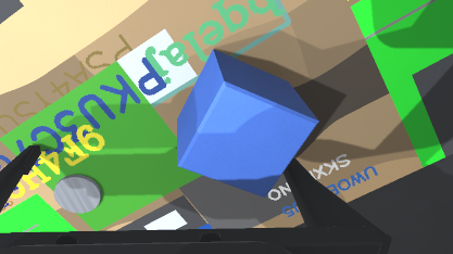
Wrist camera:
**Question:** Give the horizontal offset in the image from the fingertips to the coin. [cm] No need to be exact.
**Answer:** left 3cm

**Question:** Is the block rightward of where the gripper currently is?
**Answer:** yes

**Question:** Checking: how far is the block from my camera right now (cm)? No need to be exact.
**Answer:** ~10cm

